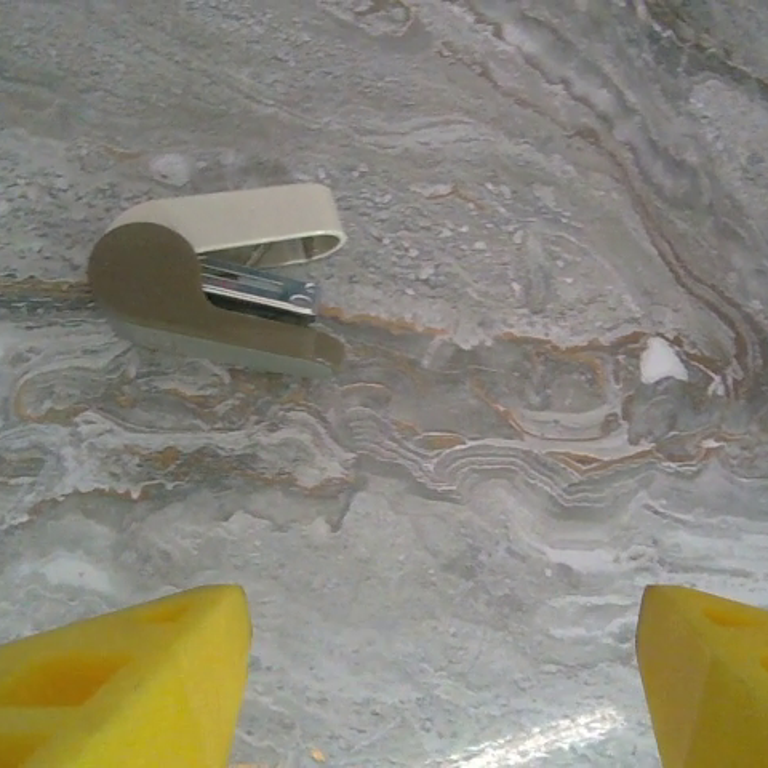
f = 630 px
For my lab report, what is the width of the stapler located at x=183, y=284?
Best guess: 5.2 cm.

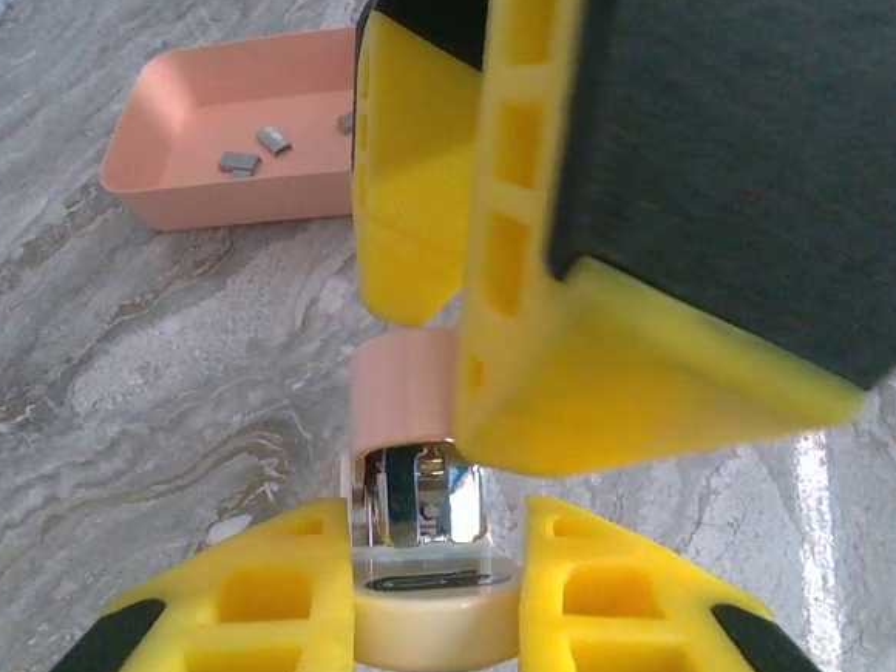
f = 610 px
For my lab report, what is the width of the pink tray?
Best guess: 14.1 cm.

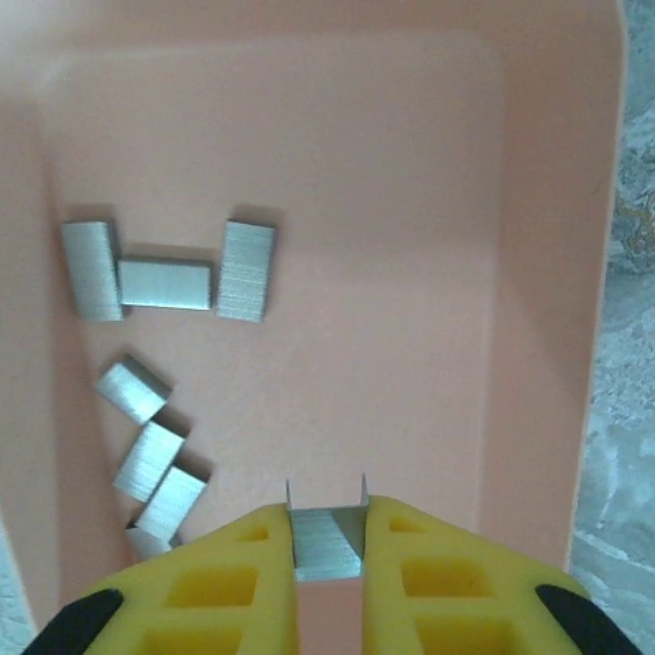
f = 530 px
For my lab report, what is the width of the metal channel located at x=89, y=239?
Best guess: 1.2 cm.

